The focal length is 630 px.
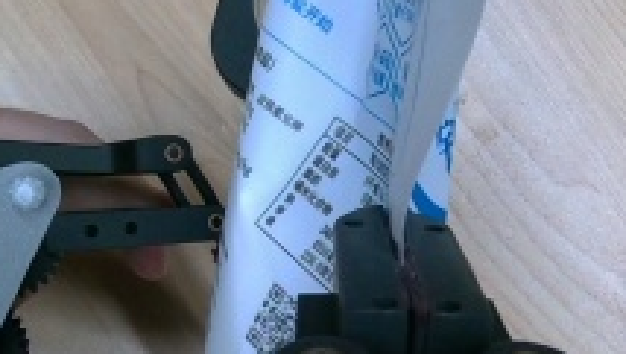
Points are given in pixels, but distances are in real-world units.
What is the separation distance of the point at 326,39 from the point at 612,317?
0.197m

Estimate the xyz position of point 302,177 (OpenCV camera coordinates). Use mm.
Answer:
(-2, 0, 138)

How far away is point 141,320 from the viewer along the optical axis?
0.262 m

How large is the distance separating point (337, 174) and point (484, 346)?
6.4 centimetres

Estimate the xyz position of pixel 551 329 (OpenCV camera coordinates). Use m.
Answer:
(0.103, 0.066, 0.264)

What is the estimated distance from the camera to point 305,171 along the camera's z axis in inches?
5.42

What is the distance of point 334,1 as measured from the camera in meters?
0.145

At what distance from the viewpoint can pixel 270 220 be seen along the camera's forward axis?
5.78 inches

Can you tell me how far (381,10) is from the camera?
144 millimetres

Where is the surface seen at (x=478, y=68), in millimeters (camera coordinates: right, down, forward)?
(71, -46, 276)

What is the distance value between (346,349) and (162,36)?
22.8cm

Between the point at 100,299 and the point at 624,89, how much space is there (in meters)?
0.243

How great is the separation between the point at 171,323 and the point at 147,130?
8.2cm

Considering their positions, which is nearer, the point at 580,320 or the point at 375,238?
the point at 375,238

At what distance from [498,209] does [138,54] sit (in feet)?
0.547

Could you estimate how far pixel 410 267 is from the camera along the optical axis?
92 millimetres

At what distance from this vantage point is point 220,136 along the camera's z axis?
10.69 inches

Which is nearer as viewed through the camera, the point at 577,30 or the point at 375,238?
the point at 375,238

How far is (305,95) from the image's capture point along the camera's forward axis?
5.70 inches

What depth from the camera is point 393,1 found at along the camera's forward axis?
0.471 feet
